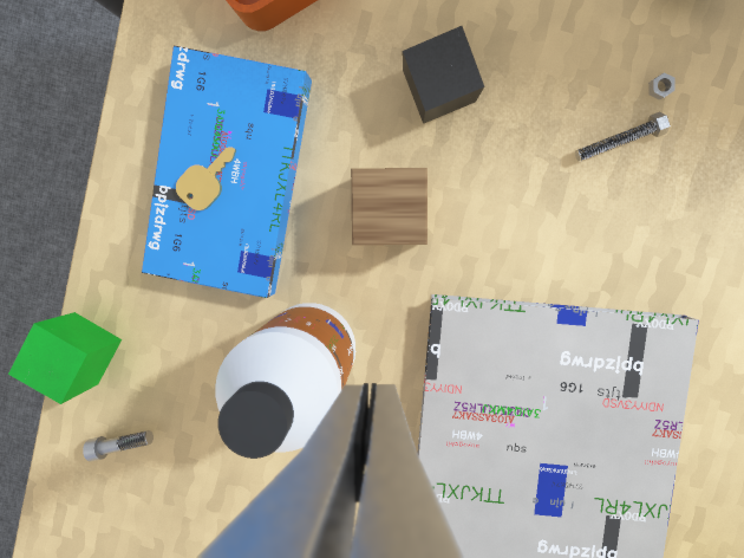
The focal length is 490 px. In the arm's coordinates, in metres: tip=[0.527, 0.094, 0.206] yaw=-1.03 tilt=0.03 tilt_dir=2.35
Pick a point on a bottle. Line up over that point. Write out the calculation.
Bottle: at (284, 380)
Going straight down, the gripper lands at: (390, 298)
Offset right in the picture ~ -0.046 m
Offset up in the picture ~ -0.020 m
Picture right, in the arm's axes = (cos(yaw), sin(yaw)) = (cos(-1.03), sin(-1.03)) = (0.515, -0.857)
Picture up, in the arm's axes = (-sin(yaw), cos(yaw)) = (0.857, 0.515)
Move = offset right * picture right + offset up * picture up = -0.046 * (0.515, -0.857) + (-0.020) * (0.857, 0.515) = (-0.041, 0.029) m
Goal = tip + move = (0.527, 0.094) + (-0.041, 0.029) = (0.486, 0.123) m
Length of the move = sqrt((-0.041)**2 + 0.029**2) = 0.050 m
Lined up to begin with (within 0.02 m)? 0.050 >= 0.02, so no
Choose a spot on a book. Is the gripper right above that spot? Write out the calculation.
Book: at (554, 426)
Going straight down, the gripper lands at: (390, 298)
Offset right in the picture ~ 0.106 m
Offset up in the picture ~ -0.081 m
Picture right, in the arm's axes = (cos(yaw), sin(yaw)) = (cos(-1.03), sin(-1.03)) = (0.515, -0.857)
Picture up, in the arm's axes = (-sin(yaw), cos(yaw)) = (0.857, 0.515)
Move = offset right * picture right + offset up * picture up = 0.106 * (0.515, -0.857) + (-0.081) * (0.857, 0.515) = (-0.015, -0.133) m
Goal = tip + move = (0.527, 0.094) + (-0.015, -0.133) = (0.512, -0.039) m
Length of the move = sqrt((-0.015)**2 + (-0.133)**2) = 0.134 m
Lined up (within 0.02 m)? 0.134 >= 0.02, so no
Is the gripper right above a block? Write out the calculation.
Block: at (442, 75)
Going straight down, the gripper lands at: (390, 298)
Offset right in the picture ~ 0.032 m
Offset up in the picture ~ 0.135 m
Picture right, in the arm's axes = (cos(yaw), sin(yaw)) = (cos(-1.03), sin(-1.03)) = (0.515, -0.857)
Picture up, in the arm's axes = (-sin(yaw), cos(yaw)) = (0.857, 0.515)
Move = offset right * picture right + offset up * picture up = 0.032 * (0.515, -0.857) + 0.135 * (0.857, 0.515) = (0.132, 0.042) m
Goal = tip + move = (0.527, 0.094) + (0.132, 0.042) = (0.659, 0.136) m
Length of the move = sqrt(0.132**2 + 0.042**2) = 0.139 m
Lined up (within 0.02 m)? 0.139 >= 0.02, so no
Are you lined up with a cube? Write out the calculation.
Cube: at (389, 206)
Going straight down, the gripper lands at: (390, 298)
Offset right in the picture ~ 0.002 m
Offset up in the picture ~ 0.061 m
Picture right, in the arm's axes = (cos(yaw), sin(yaw)) = (cos(-1.03), sin(-1.03)) = (0.515, -0.857)
Picture up, in the arm's axes = (-sin(yaw), cos(yaw)) = (0.857, 0.515)
Move = offset right * picture right + offset up * picture up = 0.002 * (0.515, -0.857) + 0.061 * (0.857, 0.515) = (0.053, 0.030) m
Goal = tip + move = (0.527, 0.094) + (0.053, 0.030) = (0.580, 0.124) m
Length of the move = sqrt(0.053**2 + 0.030**2) = 0.061 m
Lined up (within 0.02 m)? 0.061 >= 0.02, so no
